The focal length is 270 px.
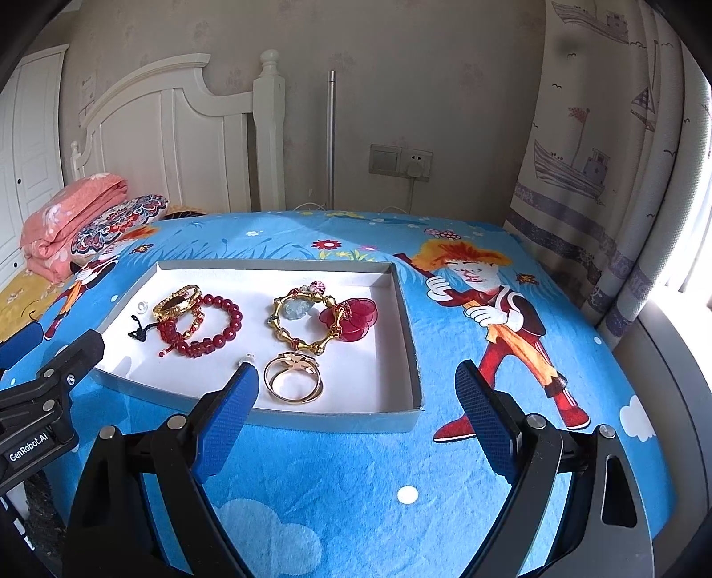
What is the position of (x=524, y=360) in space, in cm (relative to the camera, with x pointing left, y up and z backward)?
(-15.7, -6.3, -21.9)

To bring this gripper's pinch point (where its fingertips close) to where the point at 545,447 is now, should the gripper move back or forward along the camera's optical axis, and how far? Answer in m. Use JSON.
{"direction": "back", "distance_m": 0.078}

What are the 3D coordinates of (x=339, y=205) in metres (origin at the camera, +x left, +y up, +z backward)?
(0.056, 0.272, -0.815)

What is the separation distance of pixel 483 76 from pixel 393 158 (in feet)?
1.222

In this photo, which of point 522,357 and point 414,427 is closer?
point 414,427

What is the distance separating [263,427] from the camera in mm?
164

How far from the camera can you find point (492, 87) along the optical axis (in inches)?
20.48

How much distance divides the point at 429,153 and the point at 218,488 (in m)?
0.807

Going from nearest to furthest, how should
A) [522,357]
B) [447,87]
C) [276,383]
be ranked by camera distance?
[276,383]
[522,357]
[447,87]

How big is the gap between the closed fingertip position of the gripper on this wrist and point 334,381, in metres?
0.078

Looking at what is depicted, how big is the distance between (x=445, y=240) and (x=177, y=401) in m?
0.411

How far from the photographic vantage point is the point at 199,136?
0.700 meters

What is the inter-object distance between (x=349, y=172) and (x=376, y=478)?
772mm

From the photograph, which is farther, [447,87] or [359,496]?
[447,87]

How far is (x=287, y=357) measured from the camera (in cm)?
18.8

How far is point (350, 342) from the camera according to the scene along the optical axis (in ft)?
0.758

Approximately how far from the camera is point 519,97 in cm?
51.1

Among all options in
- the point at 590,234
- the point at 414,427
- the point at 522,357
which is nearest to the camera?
the point at 414,427

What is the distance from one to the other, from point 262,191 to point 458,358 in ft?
2.486

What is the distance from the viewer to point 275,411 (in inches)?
5.76

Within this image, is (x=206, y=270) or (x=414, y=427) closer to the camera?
(x=414, y=427)

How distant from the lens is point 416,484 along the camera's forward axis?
0.136 m

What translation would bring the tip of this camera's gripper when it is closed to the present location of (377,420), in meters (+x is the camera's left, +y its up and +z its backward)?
(-0.010, -0.039, -0.022)

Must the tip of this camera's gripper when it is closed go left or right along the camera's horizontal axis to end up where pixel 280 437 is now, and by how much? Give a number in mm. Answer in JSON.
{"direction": "left", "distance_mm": 53}

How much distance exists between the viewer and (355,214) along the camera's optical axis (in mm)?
486

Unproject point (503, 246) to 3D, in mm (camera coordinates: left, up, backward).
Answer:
(-254, 83, -426)

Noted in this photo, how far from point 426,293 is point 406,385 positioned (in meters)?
0.138
